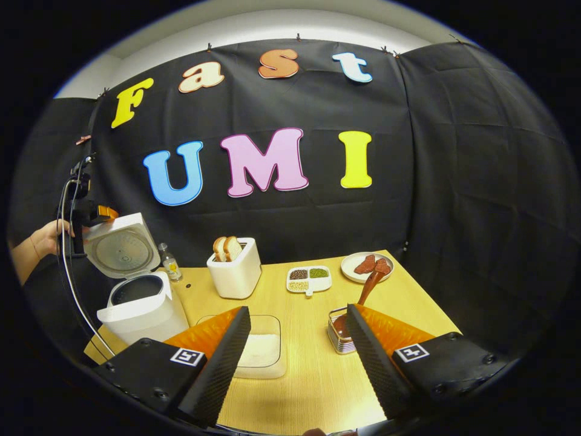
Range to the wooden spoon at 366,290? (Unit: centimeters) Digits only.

36.4

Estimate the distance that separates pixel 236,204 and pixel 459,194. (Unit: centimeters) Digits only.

102.9

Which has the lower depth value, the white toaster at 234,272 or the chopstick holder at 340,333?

chopstick holder

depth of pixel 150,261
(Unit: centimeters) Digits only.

51.3

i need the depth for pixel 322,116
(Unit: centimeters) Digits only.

76.2

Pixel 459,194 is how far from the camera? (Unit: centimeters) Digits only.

62.8

